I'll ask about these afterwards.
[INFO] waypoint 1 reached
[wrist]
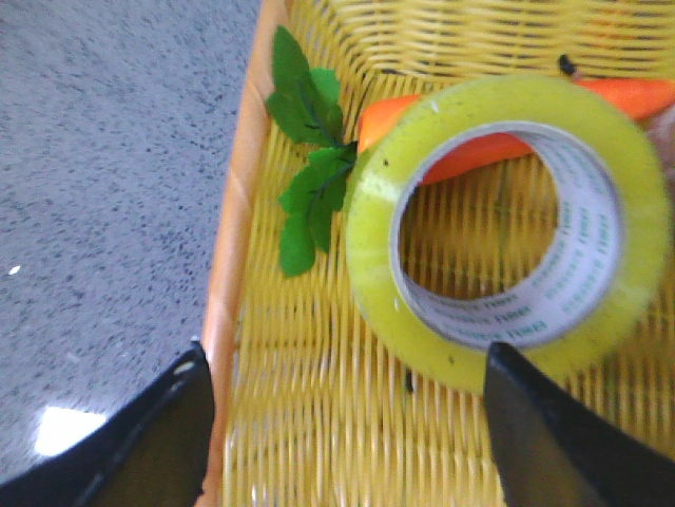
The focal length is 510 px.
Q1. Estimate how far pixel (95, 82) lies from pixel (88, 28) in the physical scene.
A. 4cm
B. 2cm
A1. A.

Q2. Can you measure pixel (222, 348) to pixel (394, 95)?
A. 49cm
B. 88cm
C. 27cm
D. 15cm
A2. D.

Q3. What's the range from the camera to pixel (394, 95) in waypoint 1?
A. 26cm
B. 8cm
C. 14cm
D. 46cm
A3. A.

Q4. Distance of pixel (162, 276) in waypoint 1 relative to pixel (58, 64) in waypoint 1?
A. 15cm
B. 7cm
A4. A.

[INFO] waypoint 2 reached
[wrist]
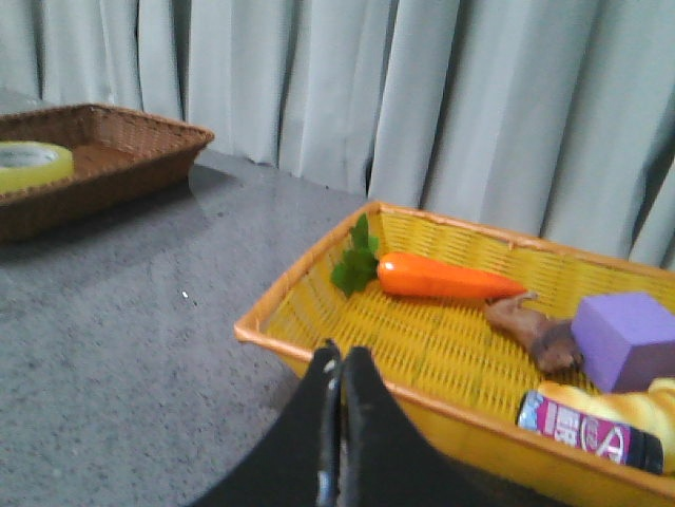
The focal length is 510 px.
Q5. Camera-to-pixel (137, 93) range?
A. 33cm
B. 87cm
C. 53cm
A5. B.

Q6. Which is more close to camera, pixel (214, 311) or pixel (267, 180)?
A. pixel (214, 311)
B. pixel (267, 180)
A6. A.

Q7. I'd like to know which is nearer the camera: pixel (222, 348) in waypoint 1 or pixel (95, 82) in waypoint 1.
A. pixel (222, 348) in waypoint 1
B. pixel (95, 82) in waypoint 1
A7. A.

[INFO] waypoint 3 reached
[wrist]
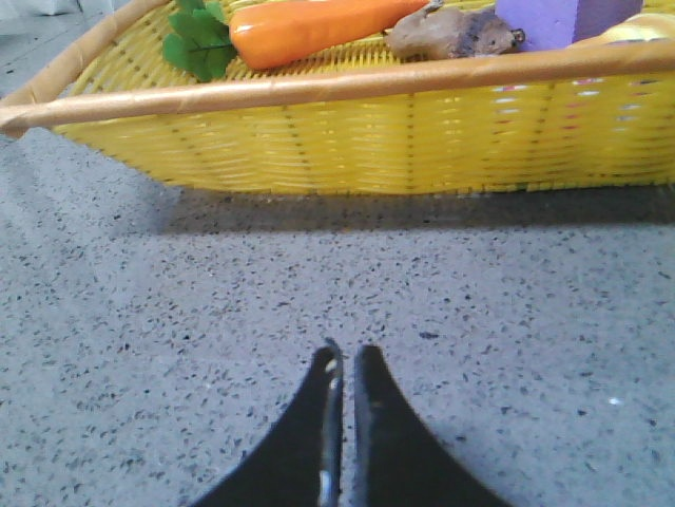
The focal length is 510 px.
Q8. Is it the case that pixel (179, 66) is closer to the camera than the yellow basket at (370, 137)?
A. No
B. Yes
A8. A.

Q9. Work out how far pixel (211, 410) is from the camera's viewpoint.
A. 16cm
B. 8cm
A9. A.

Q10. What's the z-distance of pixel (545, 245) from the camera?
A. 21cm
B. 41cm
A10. A.

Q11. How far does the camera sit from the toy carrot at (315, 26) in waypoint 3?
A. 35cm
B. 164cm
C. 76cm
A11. A.

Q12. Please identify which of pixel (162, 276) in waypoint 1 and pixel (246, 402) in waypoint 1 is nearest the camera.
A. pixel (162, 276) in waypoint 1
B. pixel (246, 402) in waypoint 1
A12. B.

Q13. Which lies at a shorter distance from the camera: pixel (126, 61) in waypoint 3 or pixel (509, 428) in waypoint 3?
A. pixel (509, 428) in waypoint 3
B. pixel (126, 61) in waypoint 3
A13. A.

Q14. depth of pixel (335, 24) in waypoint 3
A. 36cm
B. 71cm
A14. A.

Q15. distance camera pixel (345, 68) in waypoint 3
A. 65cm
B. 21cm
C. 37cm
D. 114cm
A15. C.

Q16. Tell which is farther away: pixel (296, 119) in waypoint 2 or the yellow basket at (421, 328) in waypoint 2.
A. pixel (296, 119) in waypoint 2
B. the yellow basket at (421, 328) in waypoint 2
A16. A.

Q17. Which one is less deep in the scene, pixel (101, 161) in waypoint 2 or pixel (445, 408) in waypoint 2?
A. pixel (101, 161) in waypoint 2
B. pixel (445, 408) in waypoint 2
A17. B.

